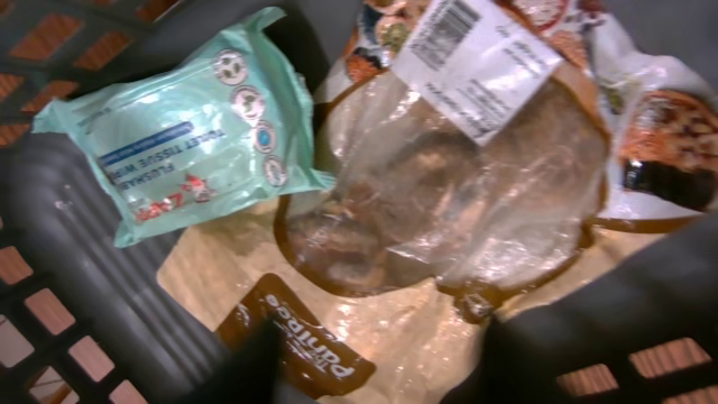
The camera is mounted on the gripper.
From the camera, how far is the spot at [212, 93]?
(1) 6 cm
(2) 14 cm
(2)
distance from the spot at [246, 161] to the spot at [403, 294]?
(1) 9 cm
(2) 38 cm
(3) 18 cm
(1)
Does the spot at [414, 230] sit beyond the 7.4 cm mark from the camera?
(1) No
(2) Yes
(2)
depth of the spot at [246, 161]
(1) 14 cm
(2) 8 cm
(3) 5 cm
(1)
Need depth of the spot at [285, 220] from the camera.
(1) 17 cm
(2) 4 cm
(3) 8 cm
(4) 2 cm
(1)
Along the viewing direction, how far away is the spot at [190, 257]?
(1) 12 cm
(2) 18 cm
(2)
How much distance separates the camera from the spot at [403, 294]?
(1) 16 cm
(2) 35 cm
(1)
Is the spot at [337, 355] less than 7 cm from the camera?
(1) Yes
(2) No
(2)
